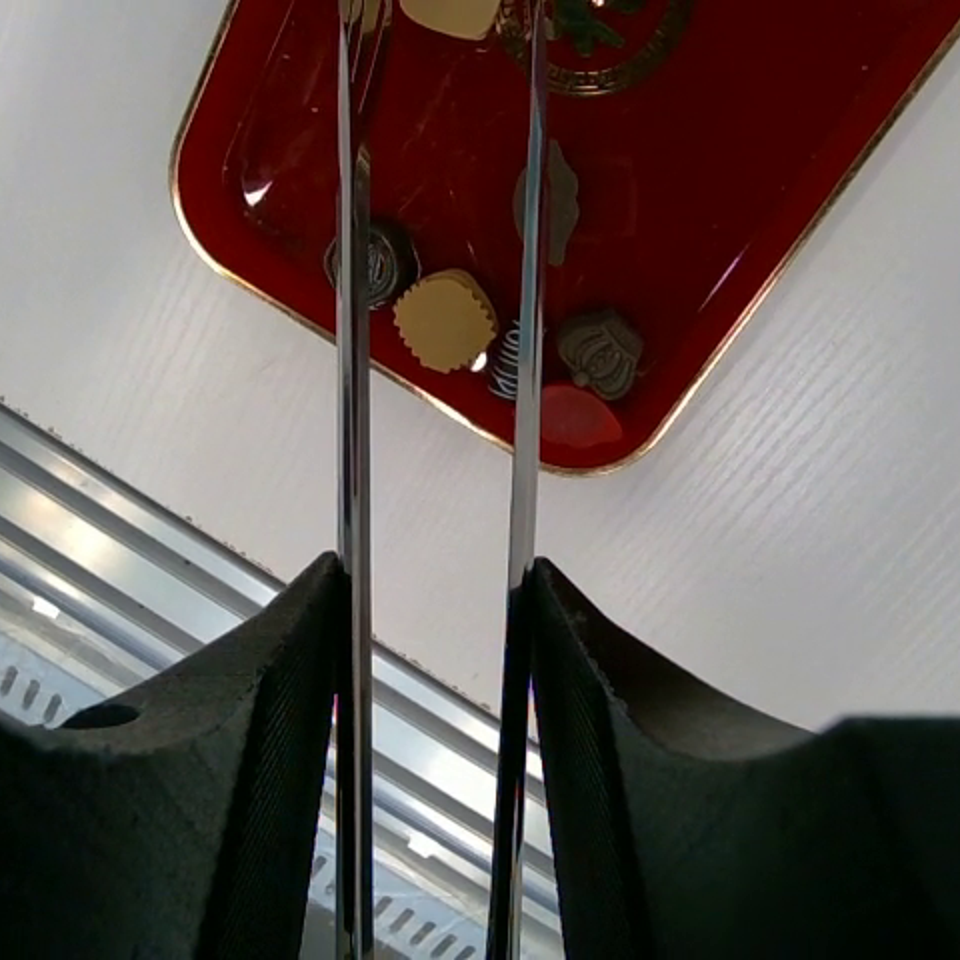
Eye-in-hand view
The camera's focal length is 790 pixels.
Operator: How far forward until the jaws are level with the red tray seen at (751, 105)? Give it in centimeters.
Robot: Roughly 13 centimeters ahead of the tips.
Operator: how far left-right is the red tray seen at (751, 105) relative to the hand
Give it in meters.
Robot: 0.09 meters to the right, more or less.
